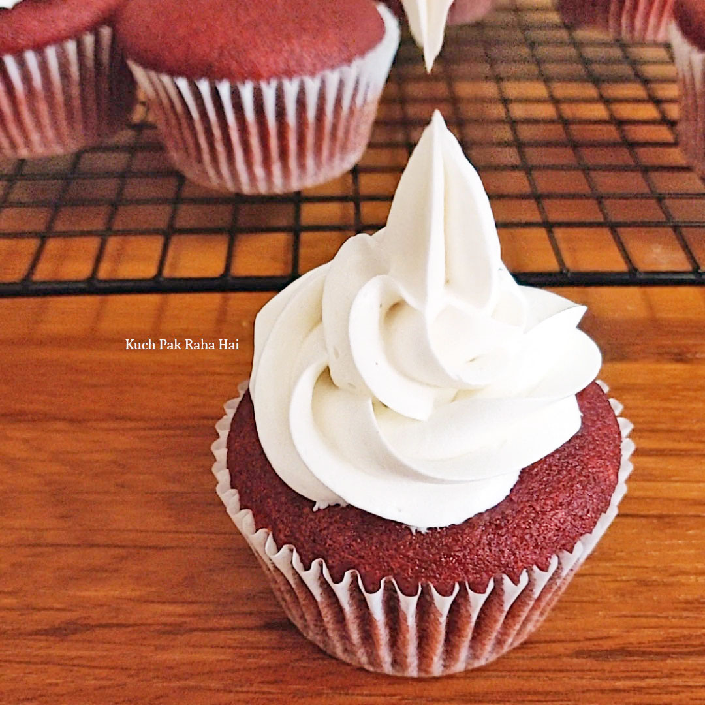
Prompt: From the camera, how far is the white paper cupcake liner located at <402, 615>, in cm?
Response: approximately 18.5 centimeters

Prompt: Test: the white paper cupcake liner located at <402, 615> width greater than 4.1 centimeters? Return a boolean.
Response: true

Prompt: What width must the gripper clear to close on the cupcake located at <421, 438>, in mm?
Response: approximately 67 millimeters

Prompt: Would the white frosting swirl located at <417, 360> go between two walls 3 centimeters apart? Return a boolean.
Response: false

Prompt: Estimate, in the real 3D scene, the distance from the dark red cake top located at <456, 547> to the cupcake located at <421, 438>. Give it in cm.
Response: approximately 1.8 centimeters

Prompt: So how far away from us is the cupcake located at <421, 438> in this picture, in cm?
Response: approximately 18.0 centimeters

